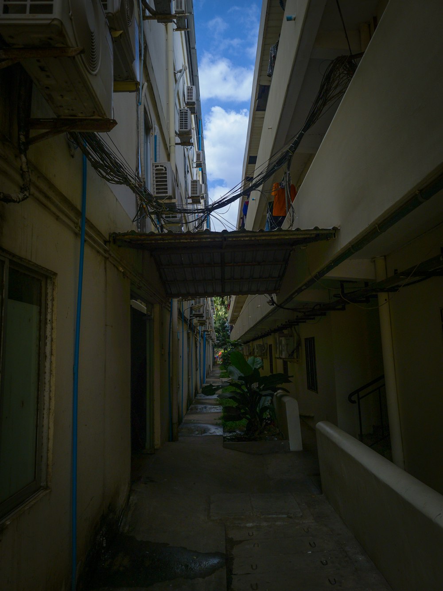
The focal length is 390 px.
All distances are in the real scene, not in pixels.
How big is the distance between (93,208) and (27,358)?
6.06 ft

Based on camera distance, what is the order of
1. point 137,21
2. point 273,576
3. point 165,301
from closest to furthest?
point 273,576, point 137,21, point 165,301

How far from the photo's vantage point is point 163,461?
6645 mm

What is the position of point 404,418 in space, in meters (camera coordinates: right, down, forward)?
(2.20, 1.47, 4.63)

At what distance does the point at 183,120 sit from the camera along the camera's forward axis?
11133 millimetres

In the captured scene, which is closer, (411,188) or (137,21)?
(411,188)

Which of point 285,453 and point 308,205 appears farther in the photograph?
point 285,453

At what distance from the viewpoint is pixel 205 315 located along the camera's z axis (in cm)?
2041

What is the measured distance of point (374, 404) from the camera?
7910 millimetres

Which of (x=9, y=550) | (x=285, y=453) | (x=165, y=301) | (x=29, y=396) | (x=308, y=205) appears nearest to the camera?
(x=9, y=550)

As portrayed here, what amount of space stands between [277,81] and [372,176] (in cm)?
499

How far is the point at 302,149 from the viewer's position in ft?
27.8

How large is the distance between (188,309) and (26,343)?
38.9 feet

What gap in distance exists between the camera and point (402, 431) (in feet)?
15.2

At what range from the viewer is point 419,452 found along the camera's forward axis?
14.3 ft

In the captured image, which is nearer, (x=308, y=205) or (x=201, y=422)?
(x=308, y=205)

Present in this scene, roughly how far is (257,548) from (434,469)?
80.3 inches

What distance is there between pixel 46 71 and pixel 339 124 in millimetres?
3243

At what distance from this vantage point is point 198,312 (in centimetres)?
1623

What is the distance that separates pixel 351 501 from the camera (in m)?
4.04

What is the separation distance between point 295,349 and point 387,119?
8.98m

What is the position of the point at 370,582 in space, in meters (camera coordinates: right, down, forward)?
(1.24, 2.40, 3.22)

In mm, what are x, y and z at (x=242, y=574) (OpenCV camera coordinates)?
(192, 2553, 3533)
